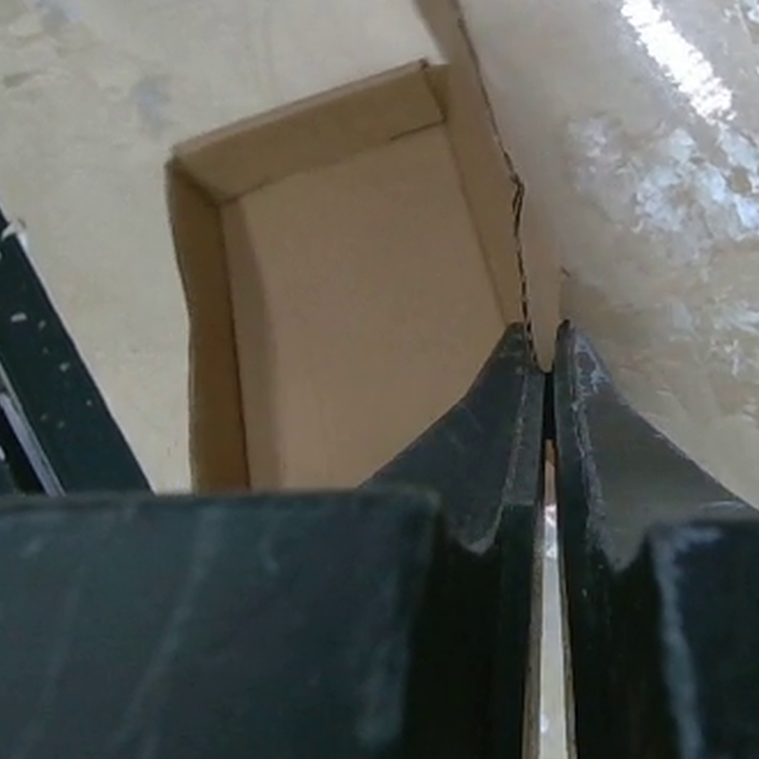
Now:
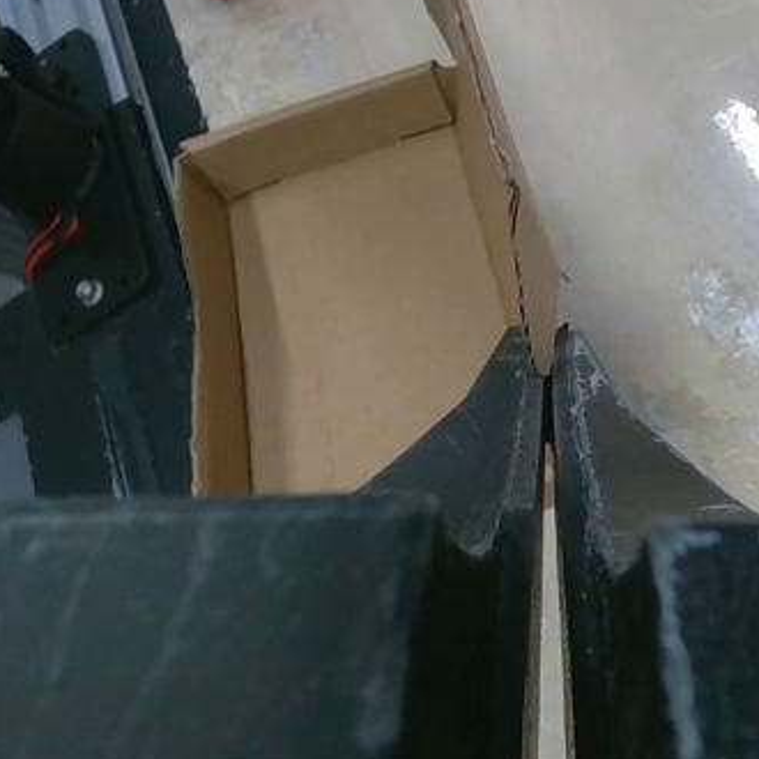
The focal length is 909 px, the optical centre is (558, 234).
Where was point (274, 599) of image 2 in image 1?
on the gripper
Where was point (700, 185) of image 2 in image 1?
[568, 7]
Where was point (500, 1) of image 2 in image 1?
out of view
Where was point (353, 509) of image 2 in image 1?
on the gripper
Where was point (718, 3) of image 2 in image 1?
out of view
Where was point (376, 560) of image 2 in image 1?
on the gripper
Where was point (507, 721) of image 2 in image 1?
on the gripper
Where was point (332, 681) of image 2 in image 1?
on the gripper
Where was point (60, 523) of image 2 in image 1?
on the gripper
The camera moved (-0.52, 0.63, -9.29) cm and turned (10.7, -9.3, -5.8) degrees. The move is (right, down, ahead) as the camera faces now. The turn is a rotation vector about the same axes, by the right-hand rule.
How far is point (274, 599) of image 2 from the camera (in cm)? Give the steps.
Match in image 1: it moves with the camera, so can't triangulate
Estimated depth ~ 3.1 cm
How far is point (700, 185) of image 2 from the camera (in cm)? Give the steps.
Match in image 1: (568, 7)
Lens distortion: small
Without the rotation = (568, 7) rotated by (-10.7, 9.3, 5.8) degrees = (729, 189)
Parallax in x = 729 - 700 = 29 px
Pixels from centre = 729 - 558 = 171 px
Depth = (focal length * move right - pixels from centre * move ahead) / parallax = (909 * (-0.52) - 171 * (-9.29)) / 29 = (-472.68 - (-1588.59)) / 29 = 1115.91 / 29 = 38.5 cm
